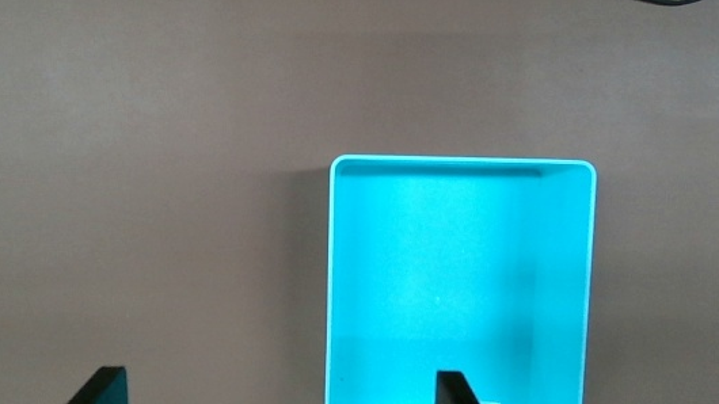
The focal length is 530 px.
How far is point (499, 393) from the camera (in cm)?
58.8
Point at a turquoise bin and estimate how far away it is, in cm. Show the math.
Pixel: (460, 255)
Edges: (329, 322), (587, 328)
Size in pixels = sqrt((587 - 329)^2 + (328 - 322)^2) = 258 px
Actual size ≈ 26.2 cm
Distance from the camera = focal length * actual size / size in pixels = 530 * 26.2 / 258 = 53.8 cm
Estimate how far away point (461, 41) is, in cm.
56.8
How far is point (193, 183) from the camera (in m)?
0.584
